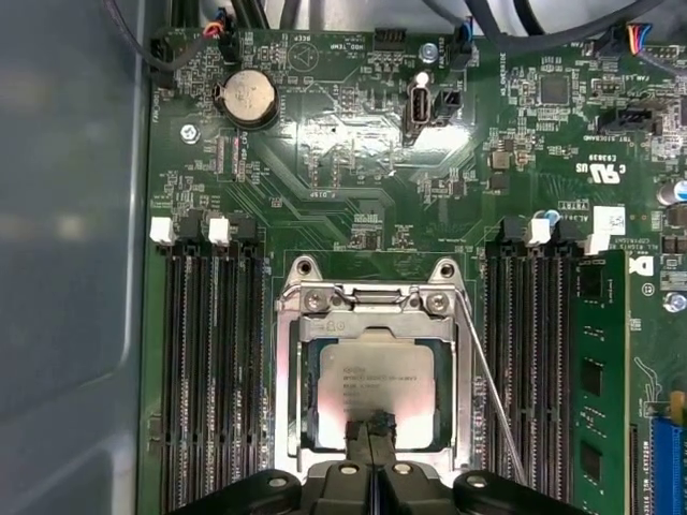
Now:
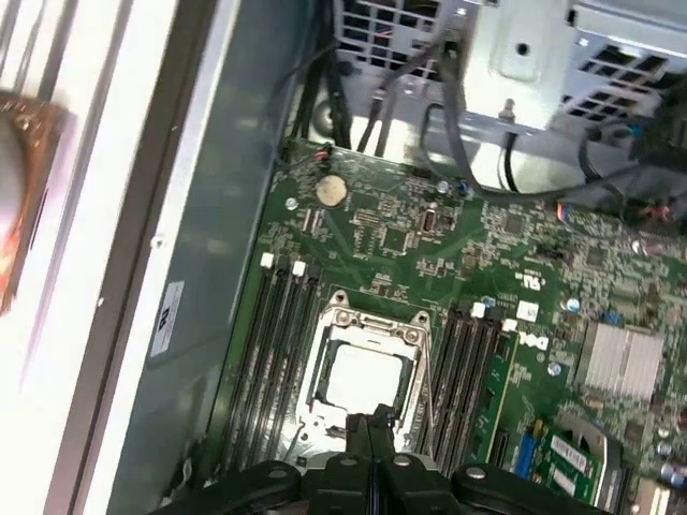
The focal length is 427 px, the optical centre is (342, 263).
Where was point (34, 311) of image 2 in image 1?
out of view
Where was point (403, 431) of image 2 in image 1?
[459, 462]
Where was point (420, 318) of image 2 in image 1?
[443, 270]
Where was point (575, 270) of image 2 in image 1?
[668, 139]
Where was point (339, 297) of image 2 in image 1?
[303, 268]
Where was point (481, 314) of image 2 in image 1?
[546, 238]
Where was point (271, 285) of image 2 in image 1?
[186, 275]
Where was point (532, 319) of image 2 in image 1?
[620, 230]
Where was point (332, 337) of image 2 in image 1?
[306, 337]
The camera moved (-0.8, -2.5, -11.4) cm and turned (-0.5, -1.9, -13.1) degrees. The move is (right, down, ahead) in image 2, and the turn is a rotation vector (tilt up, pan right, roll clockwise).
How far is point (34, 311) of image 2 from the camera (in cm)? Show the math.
In image 1: out of view, so can't triangulate
Depth by eye ≈ 30.4 cm
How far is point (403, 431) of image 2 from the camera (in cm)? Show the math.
In image 1: (459, 462)
Lens distortion: small
Without the rotation = (459, 462) rotated by (0.5, 1.9, 13.1) degrees = (426, 482)
Parallax in y = 482 − 431 = 51 px
Pixels from centre = 482 − 263 = 219 px
Depth = (focal length × move down − pixels from centre × move ahead) ÷ parallax = (427 × (-2.5) − 219 × (-11.4)) ÷ 51 = (-1067.5 − (-2496.6)) ÷ 51 = 1429.1 ÷ 51 = 28.0 cm
